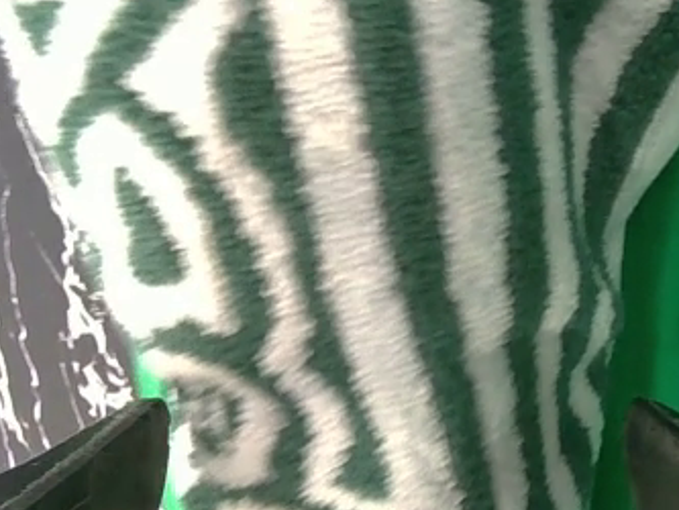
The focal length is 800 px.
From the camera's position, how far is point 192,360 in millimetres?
117

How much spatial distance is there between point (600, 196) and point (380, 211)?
0.047 meters

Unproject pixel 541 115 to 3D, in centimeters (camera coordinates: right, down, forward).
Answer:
(2.7, -1.9, 10.6)

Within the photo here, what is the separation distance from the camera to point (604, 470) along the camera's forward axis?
17.9cm

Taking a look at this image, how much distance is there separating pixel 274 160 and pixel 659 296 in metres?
0.099

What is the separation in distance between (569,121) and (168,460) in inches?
3.60

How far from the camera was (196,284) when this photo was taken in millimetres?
111

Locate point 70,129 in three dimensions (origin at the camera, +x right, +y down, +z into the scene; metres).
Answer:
(-0.036, -0.016, 0.111)

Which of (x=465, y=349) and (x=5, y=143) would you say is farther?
(x=5, y=143)

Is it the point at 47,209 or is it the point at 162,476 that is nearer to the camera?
the point at 162,476

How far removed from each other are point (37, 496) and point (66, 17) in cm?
5.8

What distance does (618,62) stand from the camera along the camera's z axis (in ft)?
0.366

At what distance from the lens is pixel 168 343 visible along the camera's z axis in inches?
4.65

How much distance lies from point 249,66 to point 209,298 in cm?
3.2

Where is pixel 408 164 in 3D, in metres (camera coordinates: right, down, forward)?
(0.009, -0.011, 0.101)

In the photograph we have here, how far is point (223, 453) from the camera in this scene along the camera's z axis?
0.408 feet

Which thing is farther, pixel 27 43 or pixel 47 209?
pixel 47 209

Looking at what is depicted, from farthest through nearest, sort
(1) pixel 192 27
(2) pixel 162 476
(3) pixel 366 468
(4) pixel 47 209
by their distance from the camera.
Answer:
(4) pixel 47 209 > (2) pixel 162 476 > (3) pixel 366 468 > (1) pixel 192 27

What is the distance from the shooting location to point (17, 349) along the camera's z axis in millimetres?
401

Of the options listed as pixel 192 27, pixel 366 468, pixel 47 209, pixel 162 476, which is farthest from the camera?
pixel 47 209

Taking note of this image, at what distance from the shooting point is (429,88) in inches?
3.86

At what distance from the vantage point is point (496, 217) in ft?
0.354

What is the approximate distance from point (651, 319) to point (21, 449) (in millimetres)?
366
